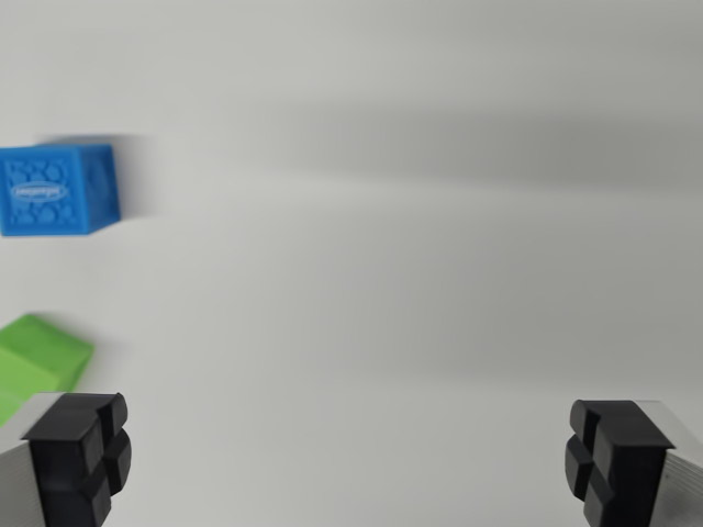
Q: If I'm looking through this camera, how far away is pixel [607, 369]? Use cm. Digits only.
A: 42.2
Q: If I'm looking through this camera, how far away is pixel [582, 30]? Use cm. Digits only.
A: 36.7
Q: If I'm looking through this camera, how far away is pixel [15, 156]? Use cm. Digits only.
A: 33.0
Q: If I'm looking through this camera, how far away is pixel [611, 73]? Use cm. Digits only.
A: 37.4
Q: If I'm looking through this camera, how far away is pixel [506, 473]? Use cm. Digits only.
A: 44.0
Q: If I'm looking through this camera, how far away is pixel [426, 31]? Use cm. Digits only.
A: 36.5
